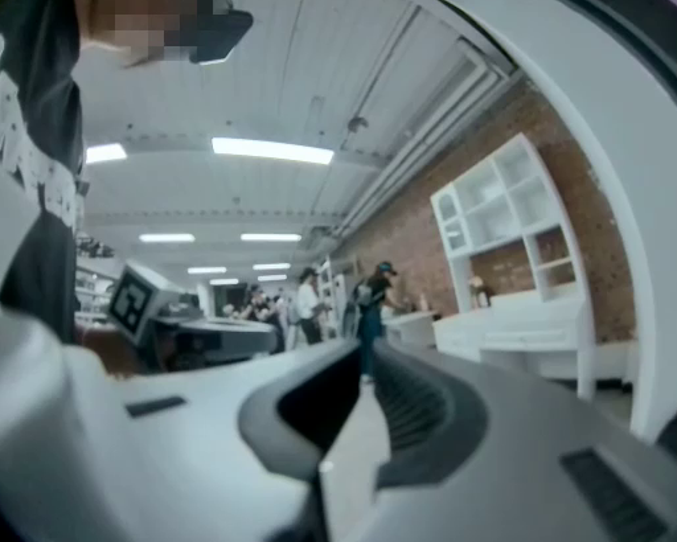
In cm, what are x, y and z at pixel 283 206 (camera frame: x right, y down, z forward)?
(-108.0, -121.8, 367.2)

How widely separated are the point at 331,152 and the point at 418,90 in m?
1.168

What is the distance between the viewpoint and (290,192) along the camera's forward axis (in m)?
3.230

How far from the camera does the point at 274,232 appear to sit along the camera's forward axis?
4513 mm

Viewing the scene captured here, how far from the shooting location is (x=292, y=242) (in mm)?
4976

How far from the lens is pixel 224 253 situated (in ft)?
15.185

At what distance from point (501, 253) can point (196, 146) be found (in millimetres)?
3362

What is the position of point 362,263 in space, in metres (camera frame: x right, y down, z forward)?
(0.520, -0.151, 4.205)

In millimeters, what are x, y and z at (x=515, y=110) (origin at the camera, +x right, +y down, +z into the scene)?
(1551, -1398, 999)

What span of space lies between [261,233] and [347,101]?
11.475 ft

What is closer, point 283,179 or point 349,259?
point 283,179

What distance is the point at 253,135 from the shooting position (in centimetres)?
192.0

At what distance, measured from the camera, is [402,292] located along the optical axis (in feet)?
9.755

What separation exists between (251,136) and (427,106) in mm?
2071

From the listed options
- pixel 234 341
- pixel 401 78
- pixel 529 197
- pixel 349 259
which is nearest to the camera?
pixel 234 341

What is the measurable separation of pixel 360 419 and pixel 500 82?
3257mm

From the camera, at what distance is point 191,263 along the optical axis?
4.435 meters

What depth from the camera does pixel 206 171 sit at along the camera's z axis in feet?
7.873

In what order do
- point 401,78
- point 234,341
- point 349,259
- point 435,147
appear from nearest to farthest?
point 234,341
point 401,78
point 435,147
point 349,259

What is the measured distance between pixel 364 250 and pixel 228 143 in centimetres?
311.7

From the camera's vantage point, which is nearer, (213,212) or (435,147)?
(435,147)

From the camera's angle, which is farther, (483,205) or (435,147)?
(435,147)

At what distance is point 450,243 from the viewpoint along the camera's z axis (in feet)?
5.429
